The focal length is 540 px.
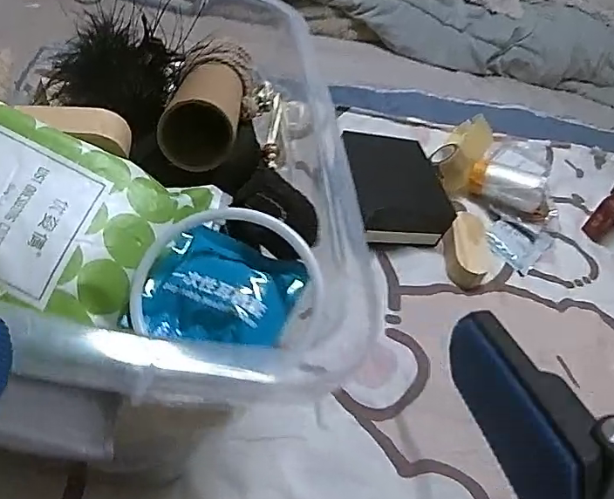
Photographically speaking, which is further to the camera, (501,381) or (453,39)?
(453,39)

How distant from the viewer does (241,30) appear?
433 mm

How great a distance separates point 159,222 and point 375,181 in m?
0.299

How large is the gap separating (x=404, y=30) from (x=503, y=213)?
426 millimetres

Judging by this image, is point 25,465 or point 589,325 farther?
point 589,325

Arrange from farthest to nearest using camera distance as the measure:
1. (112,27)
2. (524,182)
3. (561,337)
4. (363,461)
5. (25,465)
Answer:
(524,182), (561,337), (112,27), (363,461), (25,465)

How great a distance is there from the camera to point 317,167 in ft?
0.915

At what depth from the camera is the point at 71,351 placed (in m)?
0.149

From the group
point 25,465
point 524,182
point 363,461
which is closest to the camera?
point 25,465

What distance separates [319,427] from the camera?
0.369m

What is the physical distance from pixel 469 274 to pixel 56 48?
41.7cm

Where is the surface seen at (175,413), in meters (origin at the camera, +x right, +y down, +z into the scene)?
(-0.063, 0.083, 0.254)

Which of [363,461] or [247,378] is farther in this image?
[363,461]

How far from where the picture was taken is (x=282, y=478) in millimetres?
332

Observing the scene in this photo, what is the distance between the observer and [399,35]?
852 mm

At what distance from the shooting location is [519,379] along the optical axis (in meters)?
0.093

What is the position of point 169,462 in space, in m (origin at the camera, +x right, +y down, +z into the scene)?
(-0.081, 0.138, 0.313)

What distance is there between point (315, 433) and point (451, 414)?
0.111 m

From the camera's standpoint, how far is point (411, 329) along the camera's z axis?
0.452 meters

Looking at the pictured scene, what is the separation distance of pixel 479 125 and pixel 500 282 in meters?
0.205

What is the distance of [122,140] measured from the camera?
292mm

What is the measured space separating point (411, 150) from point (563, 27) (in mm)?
599

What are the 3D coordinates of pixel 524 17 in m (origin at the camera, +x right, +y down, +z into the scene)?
(0.423, -0.410, 0.878)
